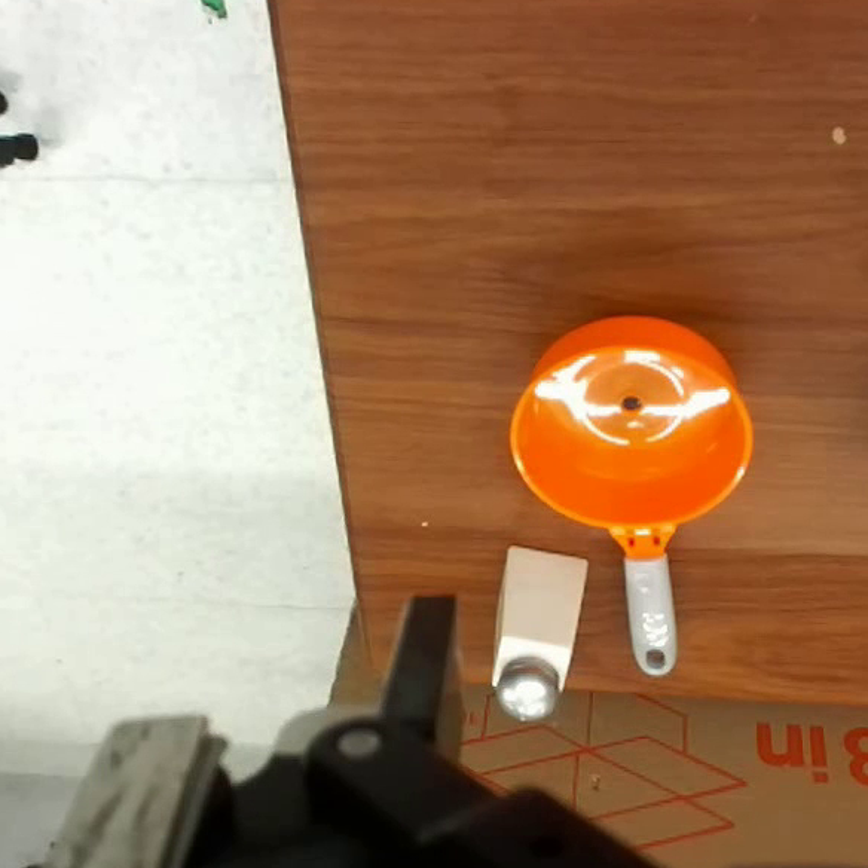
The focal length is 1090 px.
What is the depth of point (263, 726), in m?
1.66
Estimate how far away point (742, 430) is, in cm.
40.5
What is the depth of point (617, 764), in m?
0.53
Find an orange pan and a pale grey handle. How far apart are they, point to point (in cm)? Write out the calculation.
Orange pan: pixel (627, 419), depth ~ 42.5 cm
Pale grey handle: pixel (647, 571), depth ~ 44.4 cm
Difference in the image plane ~ 6.1 cm
Depth difference = 44.4 - 42.5 = 1.9 cm
Total distance = sqrt(difference in the image plane**2 + depth difference**2) = sqrt(6.1**2 + 1.9**2) = 6.4 cm
